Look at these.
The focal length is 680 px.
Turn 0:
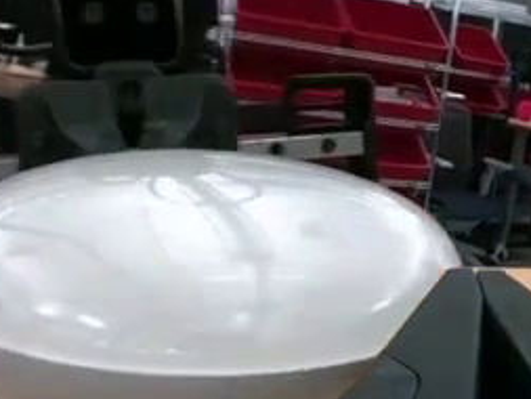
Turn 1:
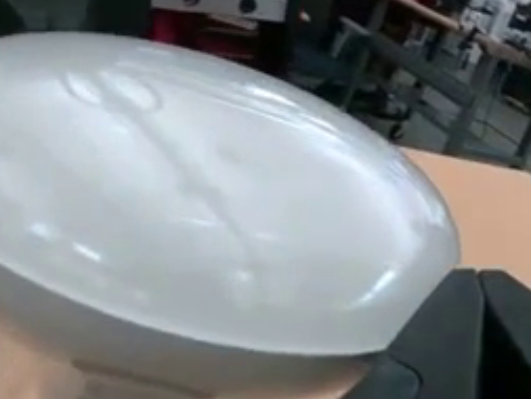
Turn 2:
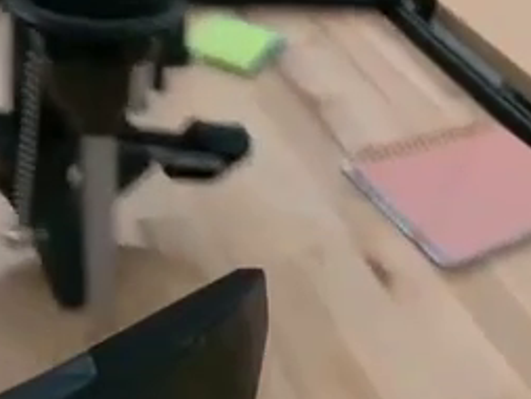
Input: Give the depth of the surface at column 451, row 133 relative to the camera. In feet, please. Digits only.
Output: 1.9
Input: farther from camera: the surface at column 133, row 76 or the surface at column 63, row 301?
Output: surface at column 63, row 301
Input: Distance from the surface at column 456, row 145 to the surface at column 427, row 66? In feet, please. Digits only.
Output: 0.5
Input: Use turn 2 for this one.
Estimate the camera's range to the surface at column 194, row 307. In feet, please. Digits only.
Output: 0.3
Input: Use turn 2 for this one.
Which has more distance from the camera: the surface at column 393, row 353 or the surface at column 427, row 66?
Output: surface at column 427, row 66
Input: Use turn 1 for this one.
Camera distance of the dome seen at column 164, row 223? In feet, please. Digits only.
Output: 0.3
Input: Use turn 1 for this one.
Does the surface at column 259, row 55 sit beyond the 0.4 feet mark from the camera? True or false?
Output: True.
